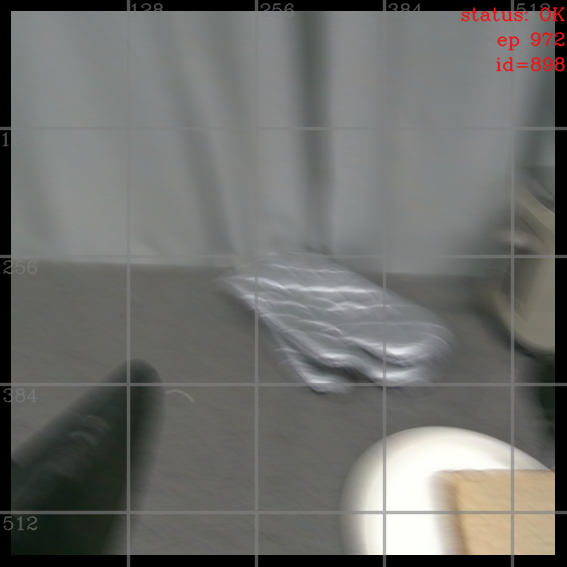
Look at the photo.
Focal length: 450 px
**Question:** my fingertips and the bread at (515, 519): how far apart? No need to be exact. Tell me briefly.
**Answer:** Around 34 cm, I'd say.

